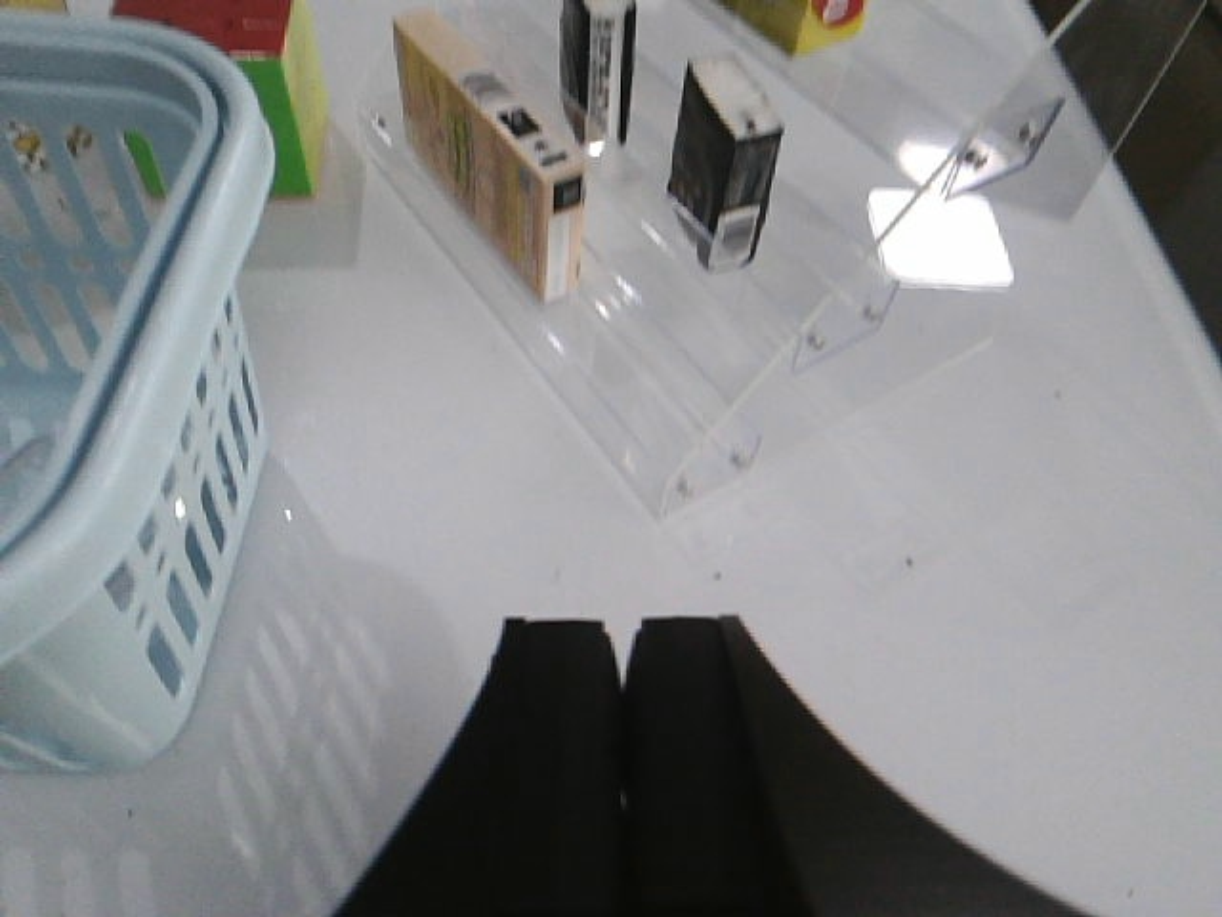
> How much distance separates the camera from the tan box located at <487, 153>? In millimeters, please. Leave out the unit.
465
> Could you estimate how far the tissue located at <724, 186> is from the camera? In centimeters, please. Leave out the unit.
37.7
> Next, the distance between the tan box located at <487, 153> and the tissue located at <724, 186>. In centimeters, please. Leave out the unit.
14.3
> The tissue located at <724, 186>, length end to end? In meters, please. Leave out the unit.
0.081
